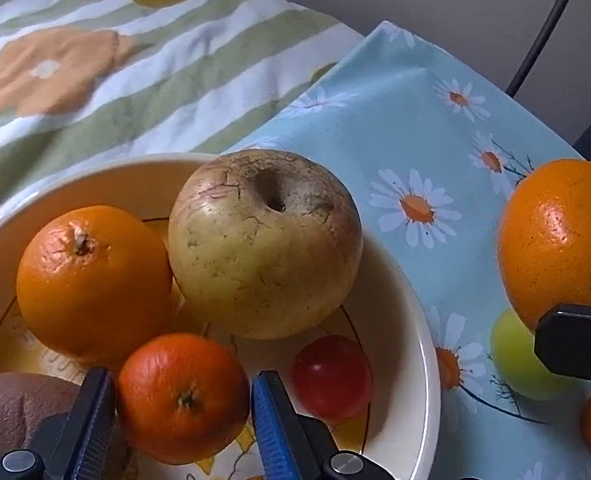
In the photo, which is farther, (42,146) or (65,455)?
(42,146)

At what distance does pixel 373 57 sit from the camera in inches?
14.33

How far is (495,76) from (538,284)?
801 mm

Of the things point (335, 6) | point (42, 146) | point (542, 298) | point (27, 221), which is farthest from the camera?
point (335, 6)

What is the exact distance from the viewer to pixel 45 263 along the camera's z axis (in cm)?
12.9

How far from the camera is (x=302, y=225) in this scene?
0.450 feet

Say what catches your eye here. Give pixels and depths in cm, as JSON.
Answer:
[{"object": "tangerine", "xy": [181, 398], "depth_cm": 9.1}, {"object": "apple", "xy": [265, 243], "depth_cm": 13.1}, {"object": "orange", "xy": [92, 282], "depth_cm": 13.0}, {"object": "bowl", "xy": [393, 414], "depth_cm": 15.7}]

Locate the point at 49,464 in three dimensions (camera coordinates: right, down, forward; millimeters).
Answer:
(-44, 43, 64)

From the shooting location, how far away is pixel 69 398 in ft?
0.39

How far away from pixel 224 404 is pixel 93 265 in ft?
0.22

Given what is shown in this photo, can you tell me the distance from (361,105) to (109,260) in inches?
9.00

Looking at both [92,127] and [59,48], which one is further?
[59,48]

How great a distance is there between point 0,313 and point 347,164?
205 mm

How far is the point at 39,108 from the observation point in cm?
47.6

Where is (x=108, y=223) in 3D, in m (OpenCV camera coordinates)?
(-0.065, -0.006, 0.143)

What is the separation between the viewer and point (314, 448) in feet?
0.28

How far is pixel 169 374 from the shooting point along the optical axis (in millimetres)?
93

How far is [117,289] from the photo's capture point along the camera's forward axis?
134mm
